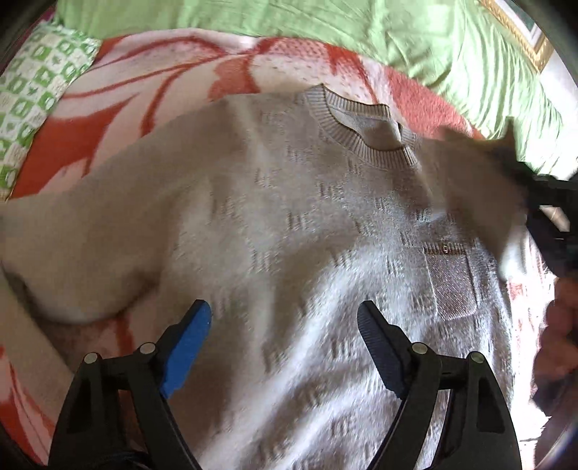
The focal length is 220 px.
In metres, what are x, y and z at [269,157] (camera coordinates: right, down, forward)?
(-0.014, -0.079, 0.198)

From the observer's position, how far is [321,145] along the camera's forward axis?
0.719 ft

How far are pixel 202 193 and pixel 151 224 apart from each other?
0.06 meters

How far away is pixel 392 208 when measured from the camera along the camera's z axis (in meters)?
0.23

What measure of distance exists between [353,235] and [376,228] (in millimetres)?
33

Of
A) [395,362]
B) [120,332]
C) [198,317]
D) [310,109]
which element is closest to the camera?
[395,362]

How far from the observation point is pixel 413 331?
177mm

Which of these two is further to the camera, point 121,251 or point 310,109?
point 310,109

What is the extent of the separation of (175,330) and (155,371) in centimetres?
2.2

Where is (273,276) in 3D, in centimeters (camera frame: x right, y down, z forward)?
(-0.8, 2.5, 15.8)

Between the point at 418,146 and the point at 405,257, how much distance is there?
0.18m

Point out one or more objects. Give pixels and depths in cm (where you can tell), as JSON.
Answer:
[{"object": "small grey knit sweater", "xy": [289, 224], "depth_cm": 17.9}, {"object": "patterned chest pocket", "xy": [451, 282], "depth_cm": 20.8}, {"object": "raised sleeve", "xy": [480, 180]}, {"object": "green pillow", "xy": [325, 32]}, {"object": "ribbed collar", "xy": [361, 133], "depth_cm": 23.7}]

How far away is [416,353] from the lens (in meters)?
0.07

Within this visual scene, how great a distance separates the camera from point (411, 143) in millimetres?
257

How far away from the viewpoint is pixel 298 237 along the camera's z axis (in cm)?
17.8

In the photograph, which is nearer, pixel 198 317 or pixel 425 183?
pixel 198 317

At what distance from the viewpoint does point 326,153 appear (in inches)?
8.60

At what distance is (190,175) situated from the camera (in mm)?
177
